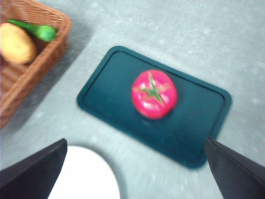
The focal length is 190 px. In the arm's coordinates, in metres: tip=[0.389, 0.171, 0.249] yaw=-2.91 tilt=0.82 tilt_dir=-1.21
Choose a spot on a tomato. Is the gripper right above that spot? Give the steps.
Tomato: at (154, 93)
Spot straight below the gripper: (152, 170)
Gap right in the image ~ 0.010 m
Gap up in the image ~ 0.106 m
Image right, in the arm's axes = (cos(yaw), sin(yaw)) = (cos(-2.91), sin(-2.91)) = (-0.973, -0.230)
Image up, in the arm's axes = (-sin(yaw), cos(yaw)) = (0.230, -0.973)
Move = gap right * image right + gap up * image up = 0.010 * (-0.973, -0.230) + 0.106 * (0.230, -0.973) = (0.015, -0.105) m
Goal = tip + move = (0.389, 0.171) + (0.015, -0.105) = (0.404, 0.066) m
Distance to move = sqrt(0.015**2 + (-0.105)**2) = 0.106 m
Lined up (within 0.02 m)? 0.106 >= 0.02, so no
